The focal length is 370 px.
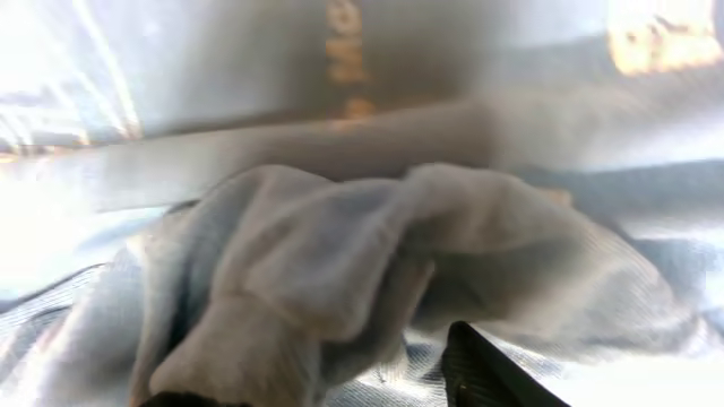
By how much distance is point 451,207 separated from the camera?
2.71 inches

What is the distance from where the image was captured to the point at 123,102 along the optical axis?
0.072 m

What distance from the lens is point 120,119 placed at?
0.073 meters

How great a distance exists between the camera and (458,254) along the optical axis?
0.241ft

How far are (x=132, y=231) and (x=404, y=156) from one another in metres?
0.061

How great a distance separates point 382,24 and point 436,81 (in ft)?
0.049

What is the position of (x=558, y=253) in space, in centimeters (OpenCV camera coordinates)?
(3.9, 1.0, 7.3)

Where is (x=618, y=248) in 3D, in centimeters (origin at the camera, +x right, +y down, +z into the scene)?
(5.3, 0.9, 7.5)

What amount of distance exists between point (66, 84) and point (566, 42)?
97mm

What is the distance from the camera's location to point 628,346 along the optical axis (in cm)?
8.2

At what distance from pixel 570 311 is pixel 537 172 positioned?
0.099ft

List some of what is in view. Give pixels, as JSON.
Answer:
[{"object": "blue cloth", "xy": [338, 260]}]

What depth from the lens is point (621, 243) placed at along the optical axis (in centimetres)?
7.6

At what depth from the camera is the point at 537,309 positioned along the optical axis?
7.7cm

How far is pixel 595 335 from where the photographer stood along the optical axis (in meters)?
0.080
